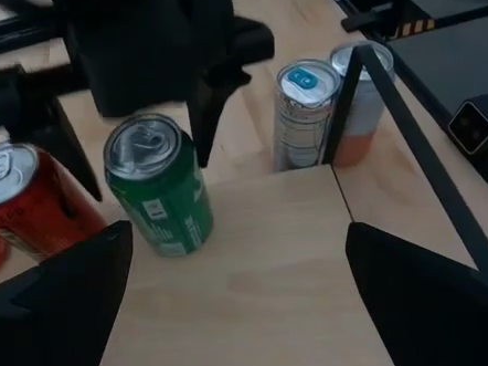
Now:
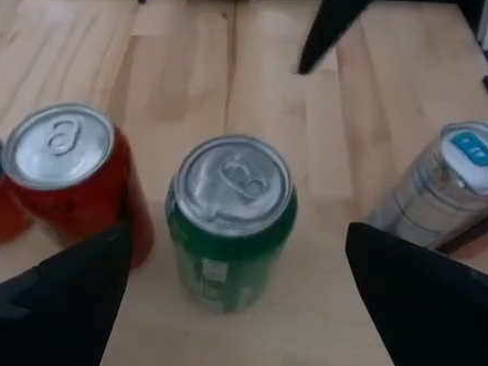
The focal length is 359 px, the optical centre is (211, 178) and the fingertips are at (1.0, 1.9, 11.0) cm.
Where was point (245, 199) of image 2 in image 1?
[153, 150]
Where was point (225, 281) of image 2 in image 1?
[167, 216]
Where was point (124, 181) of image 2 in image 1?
[56, 184]
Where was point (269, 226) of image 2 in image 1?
[174, 158]
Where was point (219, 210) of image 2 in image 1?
[139, 164]
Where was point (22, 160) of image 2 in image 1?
out of view
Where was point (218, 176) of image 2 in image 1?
[131, 144]
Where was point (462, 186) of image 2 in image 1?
[300, 107]
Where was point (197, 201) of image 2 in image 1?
[123, 165]
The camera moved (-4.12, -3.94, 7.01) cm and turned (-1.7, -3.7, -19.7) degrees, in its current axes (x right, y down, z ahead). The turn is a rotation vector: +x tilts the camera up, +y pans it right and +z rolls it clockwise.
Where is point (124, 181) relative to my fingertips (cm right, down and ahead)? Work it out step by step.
Same point in image 1: (56, 184)
Lens distortion: small
With the camera's turn undone = (56, 184) rotated by (1.7, 3.7, 19.7) degrees = (91, 126)
Parallax in y = 126 - 181 = -55 px
Pixels from centre = 126 - 178 = -52 px
Depth = (focal length * move down - pixels from centre * move ahead) / parallax = (359 * (-3.94) - (-52) * 7.01) / (-55) = (-1414.46 - (-364.52)) / (-55) = -1049.94 / (-55) = 19.1 cm
Right of the camera = (x - centre x) * depth / focal length = (124 - 211) * 19.1 / 359 = -4.6 cm
Down from the camera = (y - centre y) * depth / focal length = (181 - 178) * 19.1 / 359 = 0.2 cm
Offset = (right, down, depth) - fingertips = (-4.6, 0.2, 19.1) - (1.0, 1.9, 11.0) = (-5.6, -1.7, 8.1) cm
Between the fingers? no
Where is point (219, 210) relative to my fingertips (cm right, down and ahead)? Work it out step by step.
Same point in image 1: (139, 164)
Lens distortion: small
With the camera's turn undone = (139, 164) rotated by (1.7, 3.7, 19.7) degrees = (173, 134)
Parallax in y = 134 - 210 = -76 px
Pixels from centre = 134 - 178 = -44 px
Depth = (focal length * move down - pixels from centre * move ahead) / parallax = (359 * (-3.94) - (-44) * 7.01) / (-76) = (-1414.46 - (-308.44)) / (-76) = -1106.02 / (-76) = 14.6 cm
Right of the camera = (x - centre x) * depth / focal length = (219 - 211) * 14.6 / 359 = 0.3 cm
Down from the camera = (y - centre y) * depth / focal length = (210 - 178) * 14.6 / 359 = 1.3 cm
Offset = (right, down, depth) - fingertips = (0.3, 1.3, 14.6) - (1.0, 1.9, 11.0) = (-0.7, -0.6, 3.6) cm
Between the fingers? no
